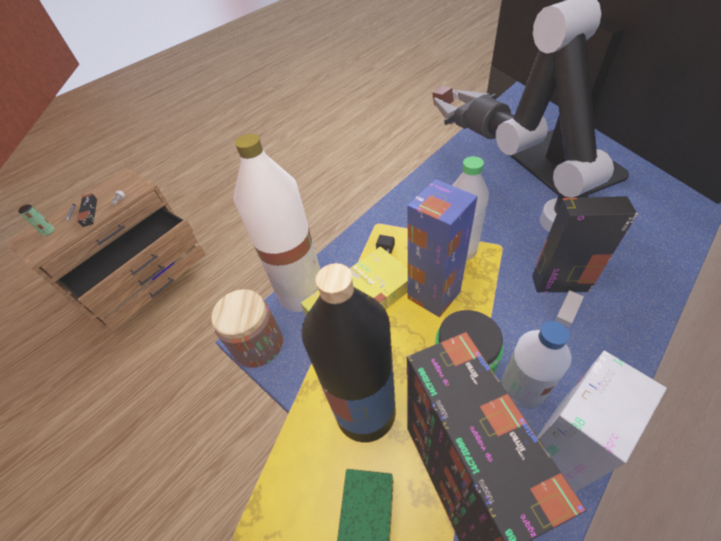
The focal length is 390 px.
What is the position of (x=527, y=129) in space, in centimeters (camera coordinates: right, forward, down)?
(30.3, 69.8, -25.5)

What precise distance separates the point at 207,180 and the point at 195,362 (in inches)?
53.42

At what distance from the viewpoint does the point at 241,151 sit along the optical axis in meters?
0.465

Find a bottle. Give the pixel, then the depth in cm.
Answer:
(537,365), 45.5 cm

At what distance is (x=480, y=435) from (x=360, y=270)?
39.9cm

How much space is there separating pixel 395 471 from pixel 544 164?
71.0 cm

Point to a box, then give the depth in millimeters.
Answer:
[481,448], 310 millimeters

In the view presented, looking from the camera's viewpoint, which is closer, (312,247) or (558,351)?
(558,351)

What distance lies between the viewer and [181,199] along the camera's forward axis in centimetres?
247.2

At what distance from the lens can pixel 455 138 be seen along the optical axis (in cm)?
97.0

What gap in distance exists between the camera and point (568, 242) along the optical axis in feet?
1.835

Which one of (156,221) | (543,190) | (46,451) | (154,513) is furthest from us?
(156,221)

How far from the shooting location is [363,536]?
0.432m

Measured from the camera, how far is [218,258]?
2.107m

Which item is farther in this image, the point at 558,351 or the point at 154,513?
the point at 154,513

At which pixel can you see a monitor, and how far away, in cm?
(636, 86), 65.2 cm

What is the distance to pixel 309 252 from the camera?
0.600 m

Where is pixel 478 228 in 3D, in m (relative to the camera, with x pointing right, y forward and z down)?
(0.201, 0.658, -0.072)

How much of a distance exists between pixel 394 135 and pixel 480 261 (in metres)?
2.204

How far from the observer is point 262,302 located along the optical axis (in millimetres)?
567
